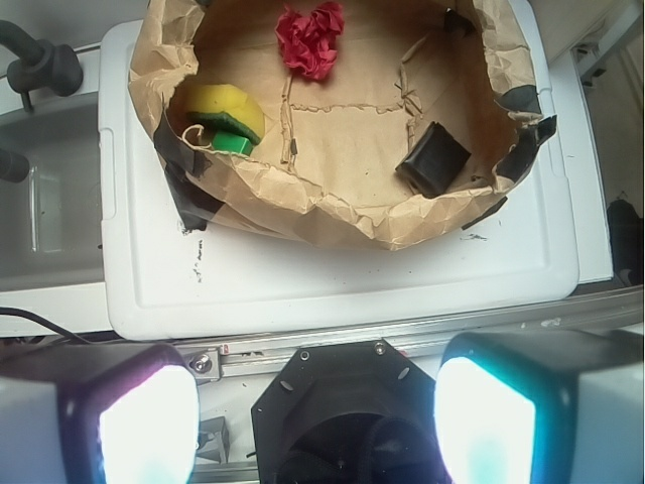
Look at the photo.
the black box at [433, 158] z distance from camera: 10.5 inches
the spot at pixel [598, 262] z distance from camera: 11.1 inches
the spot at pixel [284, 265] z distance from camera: 11.2 inches
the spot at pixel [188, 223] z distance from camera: 11.1 inches
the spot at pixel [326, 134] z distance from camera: 11.7 inches
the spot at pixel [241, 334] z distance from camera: 11.2 inches
